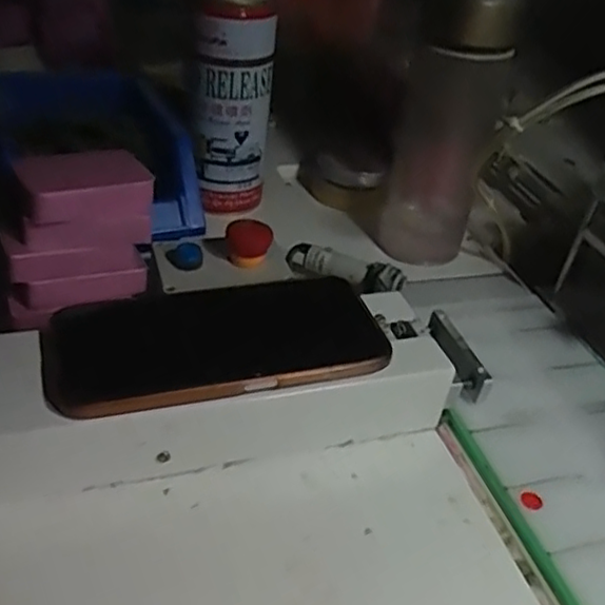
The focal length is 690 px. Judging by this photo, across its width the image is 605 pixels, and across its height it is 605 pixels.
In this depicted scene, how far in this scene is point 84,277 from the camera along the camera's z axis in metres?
0.401

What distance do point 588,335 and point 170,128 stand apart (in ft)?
1.051

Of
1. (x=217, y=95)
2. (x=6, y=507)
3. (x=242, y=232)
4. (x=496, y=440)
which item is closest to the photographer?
(x=6, y=507)

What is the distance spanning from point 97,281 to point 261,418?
5.58 inches

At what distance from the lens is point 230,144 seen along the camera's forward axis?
1.678 feet

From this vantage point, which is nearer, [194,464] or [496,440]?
[194,464]

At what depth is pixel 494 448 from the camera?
367 mm

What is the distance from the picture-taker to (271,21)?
47.7cm

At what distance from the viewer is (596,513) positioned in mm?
342

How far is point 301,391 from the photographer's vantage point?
333 mm

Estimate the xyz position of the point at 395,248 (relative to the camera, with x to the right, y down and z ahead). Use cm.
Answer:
(7.4, -4.3, 55.3)

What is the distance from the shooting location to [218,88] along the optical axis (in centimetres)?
47.8

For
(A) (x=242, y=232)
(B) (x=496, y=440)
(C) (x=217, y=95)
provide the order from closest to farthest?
(B) (x=496, y=440) → (A) (x=242, y=232) → (C) (x=217, y=95)

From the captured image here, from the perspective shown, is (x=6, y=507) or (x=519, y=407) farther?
(x=519, y=407)

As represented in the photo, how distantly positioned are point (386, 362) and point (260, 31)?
263mm

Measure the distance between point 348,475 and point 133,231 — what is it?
18.5 centimetres

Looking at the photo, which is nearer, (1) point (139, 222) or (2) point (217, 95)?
(1) point (139, 222)

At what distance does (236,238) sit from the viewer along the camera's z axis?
0.424 meters

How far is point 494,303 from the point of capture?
48.2cm

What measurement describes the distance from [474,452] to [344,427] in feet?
0.239

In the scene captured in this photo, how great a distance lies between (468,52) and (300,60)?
0.910 feet

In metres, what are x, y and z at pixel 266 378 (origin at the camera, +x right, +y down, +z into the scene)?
(-0.017, 0.036, 0.321)

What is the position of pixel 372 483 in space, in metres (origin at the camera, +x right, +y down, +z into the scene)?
(0.036, 0.092, 0.348)
